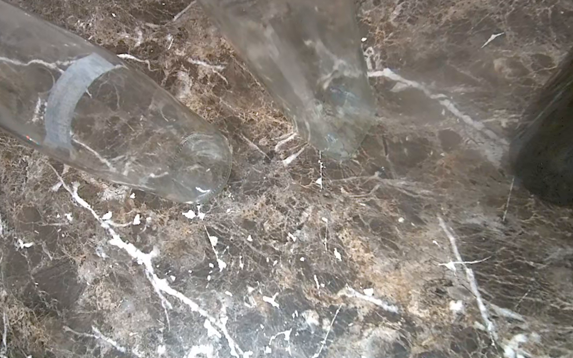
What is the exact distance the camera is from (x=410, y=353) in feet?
0.859

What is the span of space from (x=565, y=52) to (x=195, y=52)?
32.9cm

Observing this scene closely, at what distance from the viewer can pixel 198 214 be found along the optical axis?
0.344 m

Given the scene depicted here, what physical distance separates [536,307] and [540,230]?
0.161ft

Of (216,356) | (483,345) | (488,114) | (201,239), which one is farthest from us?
(201,239)

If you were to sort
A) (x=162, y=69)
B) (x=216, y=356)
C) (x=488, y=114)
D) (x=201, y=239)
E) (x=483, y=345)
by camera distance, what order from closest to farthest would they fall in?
(x=483, y=345) → (x=488, y=114) → (x=216, y=356) → (x=201, y=239) → (x=162, y=69)

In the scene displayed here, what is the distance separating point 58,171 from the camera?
41.5 centimetres

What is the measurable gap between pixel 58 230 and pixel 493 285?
0.424 m

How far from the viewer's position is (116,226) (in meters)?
0.371

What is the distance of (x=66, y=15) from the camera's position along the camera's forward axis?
0.472 meters

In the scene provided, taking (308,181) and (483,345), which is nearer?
(483,345)

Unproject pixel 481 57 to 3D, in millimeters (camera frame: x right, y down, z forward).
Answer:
(155, -91, 292)

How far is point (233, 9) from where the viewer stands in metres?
0.145

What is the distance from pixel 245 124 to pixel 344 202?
121 mm

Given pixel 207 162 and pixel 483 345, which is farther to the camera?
pixel 207 162

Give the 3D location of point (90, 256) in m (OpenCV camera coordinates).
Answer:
(-0.206, 0.076, 0.374)

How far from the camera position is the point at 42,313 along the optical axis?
378mm

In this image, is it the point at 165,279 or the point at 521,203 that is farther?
the point at 165,279

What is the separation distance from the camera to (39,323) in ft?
1.234

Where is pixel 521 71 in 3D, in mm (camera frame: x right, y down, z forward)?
(180, -77, 281)

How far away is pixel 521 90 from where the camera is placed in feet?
0.911

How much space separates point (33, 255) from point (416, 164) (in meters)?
0.415

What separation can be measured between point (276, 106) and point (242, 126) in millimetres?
38
